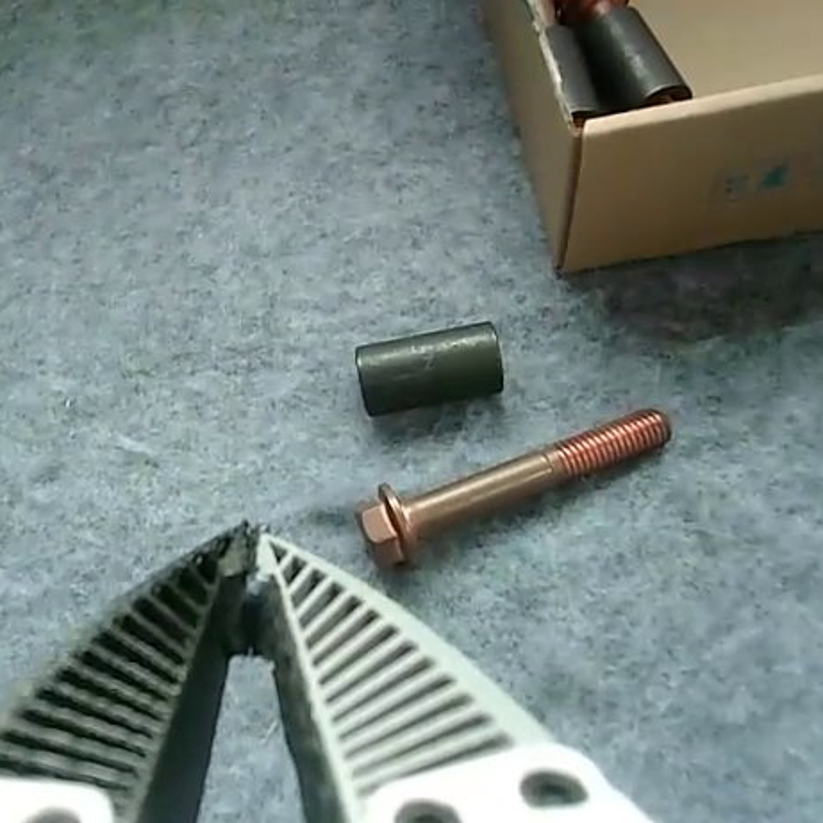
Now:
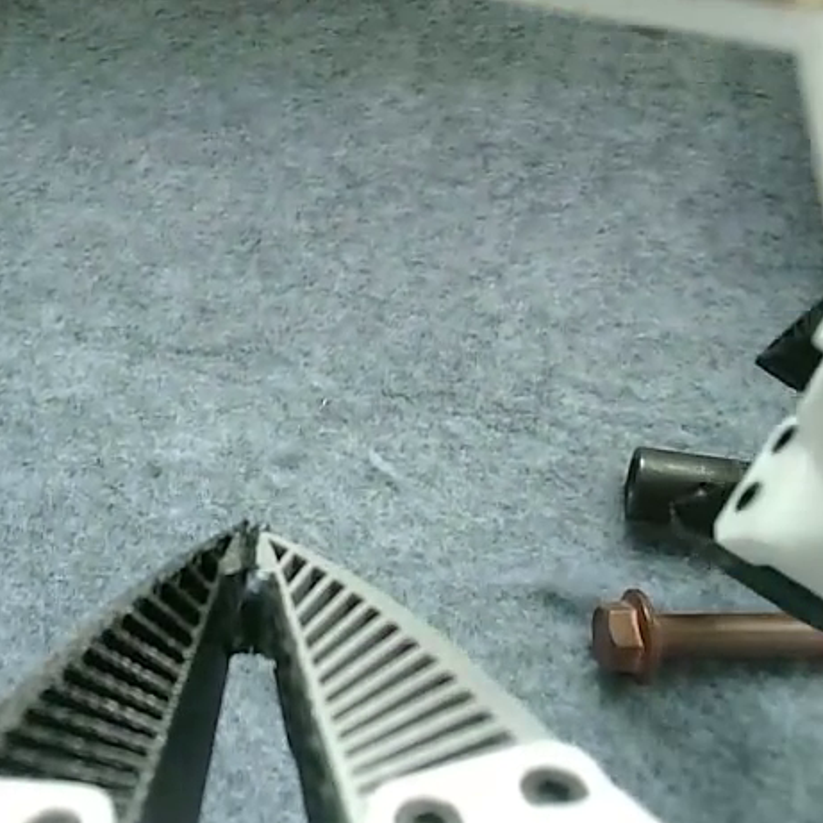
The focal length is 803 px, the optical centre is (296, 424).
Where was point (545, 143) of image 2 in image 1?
[218, 79]
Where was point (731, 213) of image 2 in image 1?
[400, 95]
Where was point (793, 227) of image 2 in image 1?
[457, 90]
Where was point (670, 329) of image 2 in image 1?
[370, 224]
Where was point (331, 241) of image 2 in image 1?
[38, 241]
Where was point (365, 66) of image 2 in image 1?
[29, 54]
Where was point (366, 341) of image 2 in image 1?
[95, 330]
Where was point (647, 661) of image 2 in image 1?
[405, 547]
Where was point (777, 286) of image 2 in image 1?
[455, 151]
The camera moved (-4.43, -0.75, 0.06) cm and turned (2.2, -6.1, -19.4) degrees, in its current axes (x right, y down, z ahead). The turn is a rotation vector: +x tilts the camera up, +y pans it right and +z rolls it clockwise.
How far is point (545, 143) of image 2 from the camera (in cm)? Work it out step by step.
Same point in image 1: (218, 79)
Lens distortion: small
With the camera's turn undone = (218, 79) rotated by (-2.2, 6.1, 19.4) degrees = (415, 122)
Parallax in x = 415 - 545 = -130 px
Pixels from centre = 415 - 296 = 119 px
Depth = (focal length * move right - pixels from centre * move ahead) / parallax = (803 * (-4.43) - 119 * 0.06) / (-130) = (-3557.29 - 7.14) / (-130) = -3564.43 / (-130) = 27.4 cm
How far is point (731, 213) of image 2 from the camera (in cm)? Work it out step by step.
Same point in image 1: (400, 95)
Lens distortion: small
With the camera's turn undone = (400, 95) rotated by (-2.2, 6.1, 19.4) degrees = (585, 190)
Parallax in x = 585 - 731 = -146 px
Pixels from centre = 585 - 296 = 289 px
Depth = (focal length * move right - pixels from centre * move ahead) / parallax = (803 * (-4.43) - 289 * 0.06) / (-146) = (-3557.29 - 17.34) / (-146) = -3574.63 / (-146) = 24.5 cm
